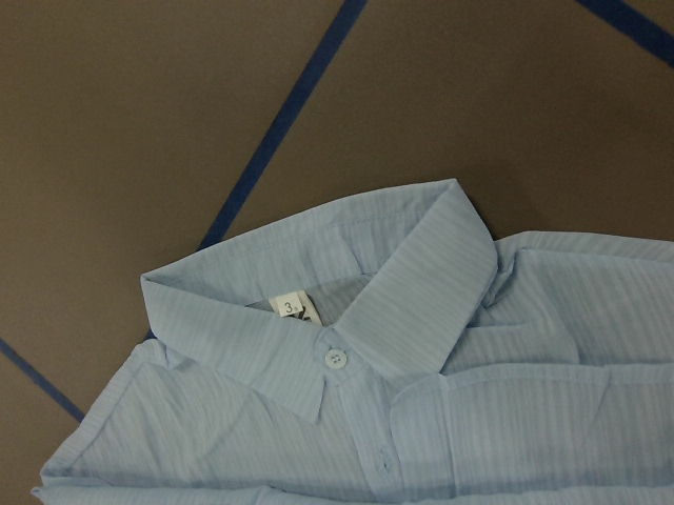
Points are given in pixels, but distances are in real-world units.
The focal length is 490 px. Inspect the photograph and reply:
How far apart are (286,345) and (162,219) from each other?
10.8 centimetres

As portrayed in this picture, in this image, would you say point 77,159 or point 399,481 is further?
point 77,159

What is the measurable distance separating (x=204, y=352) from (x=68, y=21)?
0.215 metres

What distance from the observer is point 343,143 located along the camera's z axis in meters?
0.255

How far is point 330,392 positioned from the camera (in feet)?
0.939

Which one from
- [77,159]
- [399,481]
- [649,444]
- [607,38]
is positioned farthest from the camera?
[77,159]

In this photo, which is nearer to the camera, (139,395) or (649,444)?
(649,444)

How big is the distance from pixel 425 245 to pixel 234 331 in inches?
5.07

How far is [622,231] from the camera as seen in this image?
0.225m

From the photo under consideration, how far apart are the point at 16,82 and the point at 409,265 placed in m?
0.276

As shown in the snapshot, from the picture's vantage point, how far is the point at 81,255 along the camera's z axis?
0.322 metres

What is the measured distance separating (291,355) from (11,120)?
24.1 cm

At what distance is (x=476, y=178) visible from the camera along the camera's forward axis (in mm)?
240

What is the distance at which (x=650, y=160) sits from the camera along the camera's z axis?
215 mm

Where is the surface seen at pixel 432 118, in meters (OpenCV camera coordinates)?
(0.046, -0.066, 0.240)

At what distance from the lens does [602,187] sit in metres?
0.224

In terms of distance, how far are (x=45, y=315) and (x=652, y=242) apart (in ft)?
1.223

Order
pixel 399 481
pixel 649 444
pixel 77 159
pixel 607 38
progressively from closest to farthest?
1. pixel 607 38
2. pixel 649 444
3. pixel 399 481
4. pixel 77 159

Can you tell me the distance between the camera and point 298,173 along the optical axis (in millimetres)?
265

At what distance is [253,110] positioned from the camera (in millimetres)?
265

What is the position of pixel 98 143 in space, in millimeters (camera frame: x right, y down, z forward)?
(-148, -66, 300)

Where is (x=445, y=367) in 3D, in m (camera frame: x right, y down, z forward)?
(0.058, 0.063, 0.261)

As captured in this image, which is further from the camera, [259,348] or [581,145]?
[259,348]
